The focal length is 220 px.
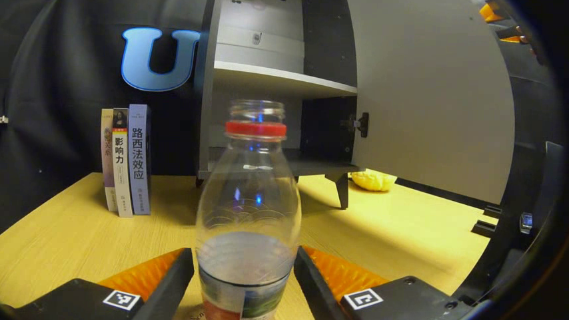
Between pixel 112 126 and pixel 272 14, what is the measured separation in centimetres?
64.6

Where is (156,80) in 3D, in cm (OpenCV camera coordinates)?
(-41.8, -30.6, 56.9)

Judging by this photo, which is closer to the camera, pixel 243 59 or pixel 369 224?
pixel 369 224

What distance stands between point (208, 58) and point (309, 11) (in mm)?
566

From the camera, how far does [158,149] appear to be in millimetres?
628

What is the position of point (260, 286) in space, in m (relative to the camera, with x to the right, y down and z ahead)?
(-0.010, 0.089, 0.109)

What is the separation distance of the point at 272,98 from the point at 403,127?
0.38 metres

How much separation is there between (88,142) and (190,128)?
0.38m

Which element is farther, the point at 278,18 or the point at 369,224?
the point at 278,18

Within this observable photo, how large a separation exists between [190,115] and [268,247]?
0.68 metres

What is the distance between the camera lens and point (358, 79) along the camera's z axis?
1.467ft

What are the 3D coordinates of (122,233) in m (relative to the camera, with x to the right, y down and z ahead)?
(-0.277, 0.156, 0.276)

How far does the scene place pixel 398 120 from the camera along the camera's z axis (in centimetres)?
36.7

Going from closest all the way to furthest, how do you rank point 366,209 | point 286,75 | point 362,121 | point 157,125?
point 286,75 < point 362,121 < point 366,209 < point 157,125

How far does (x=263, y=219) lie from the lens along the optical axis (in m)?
0.11

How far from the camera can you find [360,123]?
1.460 ft

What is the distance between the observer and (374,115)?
0.42 metres

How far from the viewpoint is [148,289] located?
7.7cm

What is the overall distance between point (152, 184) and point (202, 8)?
2.538 ft

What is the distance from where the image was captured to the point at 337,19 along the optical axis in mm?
477

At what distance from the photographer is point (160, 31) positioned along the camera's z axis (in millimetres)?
528

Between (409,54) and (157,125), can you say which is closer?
(409,54)

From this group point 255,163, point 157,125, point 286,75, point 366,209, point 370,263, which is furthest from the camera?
point 157,125
